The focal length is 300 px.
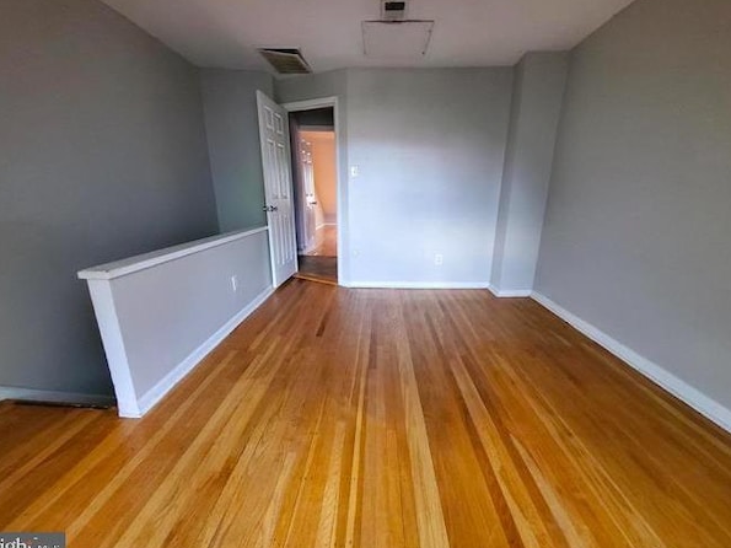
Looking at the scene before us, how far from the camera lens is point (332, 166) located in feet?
28.3

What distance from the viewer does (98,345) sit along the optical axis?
2.10 metres

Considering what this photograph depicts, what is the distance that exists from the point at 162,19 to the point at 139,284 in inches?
83.0

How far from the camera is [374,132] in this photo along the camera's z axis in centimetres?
320

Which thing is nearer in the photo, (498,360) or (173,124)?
(498,360)

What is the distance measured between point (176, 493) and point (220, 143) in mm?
3292

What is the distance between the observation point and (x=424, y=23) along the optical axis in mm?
2224

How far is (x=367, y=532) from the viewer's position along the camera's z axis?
1.00m

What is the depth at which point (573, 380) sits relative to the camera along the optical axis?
6.02ft

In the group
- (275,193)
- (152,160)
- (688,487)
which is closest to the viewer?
(688,487)

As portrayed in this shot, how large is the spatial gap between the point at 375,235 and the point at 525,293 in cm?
178

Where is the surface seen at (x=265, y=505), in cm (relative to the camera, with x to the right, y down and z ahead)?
(-36, 84, 108)

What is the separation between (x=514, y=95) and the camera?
301cm

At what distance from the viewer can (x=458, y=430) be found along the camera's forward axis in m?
1.44

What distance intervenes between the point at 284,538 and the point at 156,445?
0.78m

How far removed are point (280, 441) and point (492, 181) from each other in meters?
3.17

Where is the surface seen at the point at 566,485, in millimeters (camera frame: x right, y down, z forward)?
(785, 826, 1164)

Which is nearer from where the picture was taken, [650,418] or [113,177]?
[650,418]

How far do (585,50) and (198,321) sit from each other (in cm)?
370

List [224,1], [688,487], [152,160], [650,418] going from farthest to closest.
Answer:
[152,160] → [224,1] → [650,418] → [688,487]

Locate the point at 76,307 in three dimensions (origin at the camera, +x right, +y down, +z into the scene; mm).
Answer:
(-1875, 219, 1932)

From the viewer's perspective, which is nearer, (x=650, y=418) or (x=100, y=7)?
(x=650, y=418)

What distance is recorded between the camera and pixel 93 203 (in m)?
2.04
